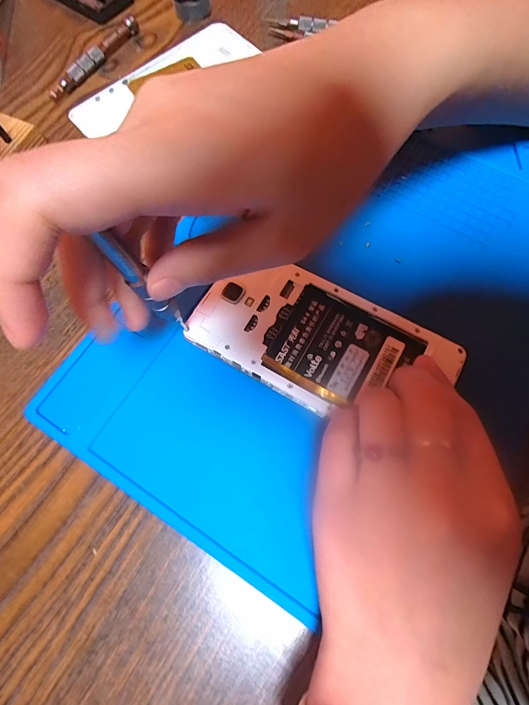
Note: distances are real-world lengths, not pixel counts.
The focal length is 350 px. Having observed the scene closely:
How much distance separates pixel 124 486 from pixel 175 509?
0.092 ft

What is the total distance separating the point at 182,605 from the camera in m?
0.160

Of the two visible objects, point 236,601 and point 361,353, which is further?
point 361,353

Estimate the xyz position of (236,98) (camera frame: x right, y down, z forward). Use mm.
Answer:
(-7, -64, 88)

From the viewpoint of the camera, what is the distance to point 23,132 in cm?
23.3

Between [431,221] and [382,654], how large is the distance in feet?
0.728

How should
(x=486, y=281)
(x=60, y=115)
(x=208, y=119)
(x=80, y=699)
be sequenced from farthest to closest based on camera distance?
(x=60, y=115)
(x=486, y=281)
(x=80, y=699)
(x=208, y=119)

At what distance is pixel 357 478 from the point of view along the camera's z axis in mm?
129

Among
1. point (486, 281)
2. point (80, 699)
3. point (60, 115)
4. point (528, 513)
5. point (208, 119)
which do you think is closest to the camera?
point (208, 119)

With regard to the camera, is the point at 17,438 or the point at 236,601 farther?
the point at 17,438

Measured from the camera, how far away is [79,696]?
15.1 centimetres

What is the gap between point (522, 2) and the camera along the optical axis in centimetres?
12.6

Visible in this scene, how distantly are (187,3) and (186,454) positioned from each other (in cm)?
35.1

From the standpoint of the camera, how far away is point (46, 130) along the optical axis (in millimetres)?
253

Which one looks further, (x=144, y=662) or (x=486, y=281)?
(x=486, y=281)

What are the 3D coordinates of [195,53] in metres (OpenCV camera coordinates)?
(-0.053, -0.229, 0.266)

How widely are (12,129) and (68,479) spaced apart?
23.1 centimetres

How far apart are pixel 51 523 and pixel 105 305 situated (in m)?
0.119

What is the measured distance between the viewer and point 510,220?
8.69 inches

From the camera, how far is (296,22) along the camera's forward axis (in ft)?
0.895

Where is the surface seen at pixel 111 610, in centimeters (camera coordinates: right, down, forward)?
(-7.0, 11.9, 16.0)

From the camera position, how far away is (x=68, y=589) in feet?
0.534

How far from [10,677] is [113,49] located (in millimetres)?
401
